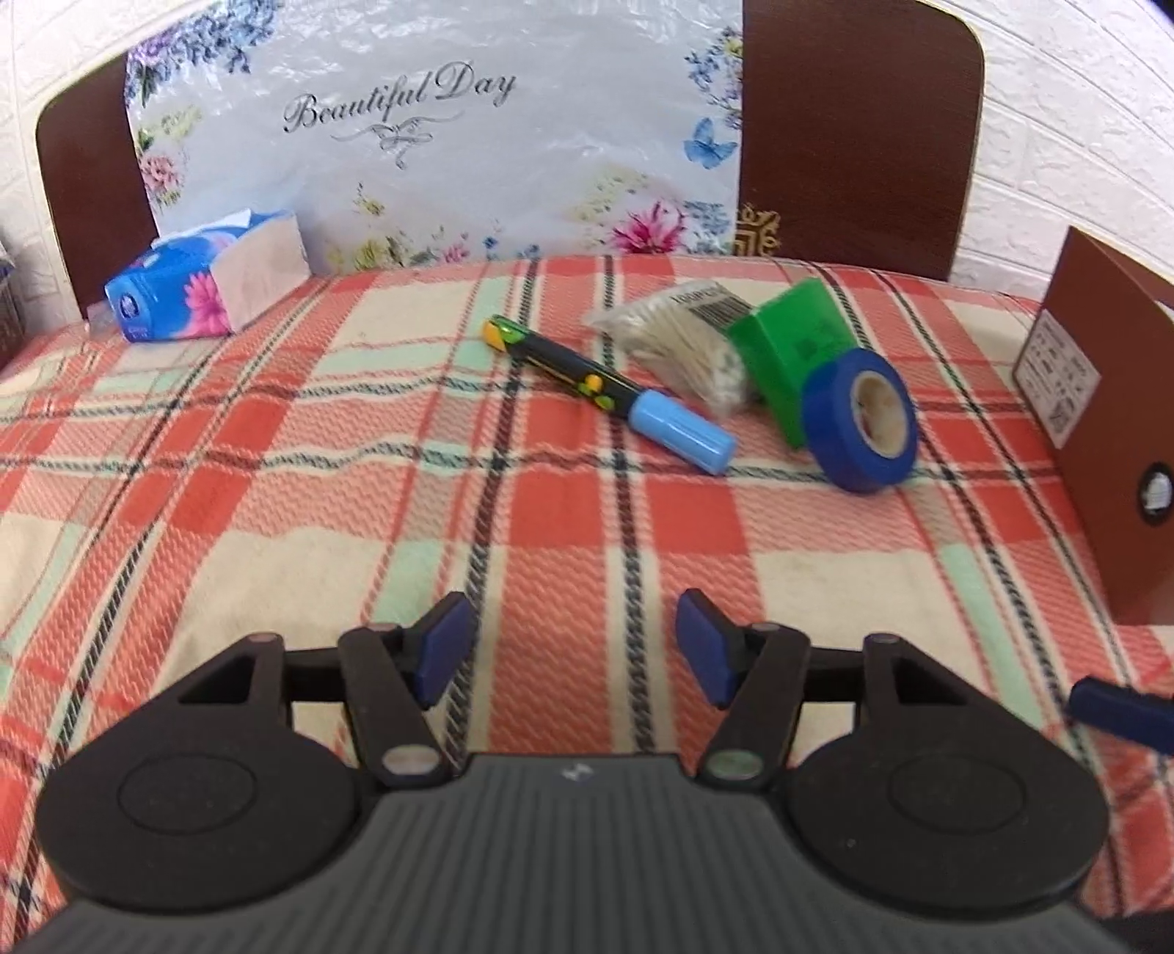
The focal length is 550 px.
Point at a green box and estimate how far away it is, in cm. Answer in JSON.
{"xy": [797, 332], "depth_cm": 21.2}
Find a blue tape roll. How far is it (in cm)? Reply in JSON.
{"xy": [858, 409], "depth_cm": 19.5}
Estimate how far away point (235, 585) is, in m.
0.169
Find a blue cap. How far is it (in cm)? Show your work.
Position in the image: (662, 419)
Opposite edges: (634, 403), (730, 458)
Size in the image = sqrt((730 - 634)^2 + (458 - 403)^2) = 111 px
True size ≈ 4.4 cm
Depth = focal length * true size / size in the image = 550 * 4.4 / 111 = 21.8 cm
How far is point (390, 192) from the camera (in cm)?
34.9
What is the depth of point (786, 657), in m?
0.085
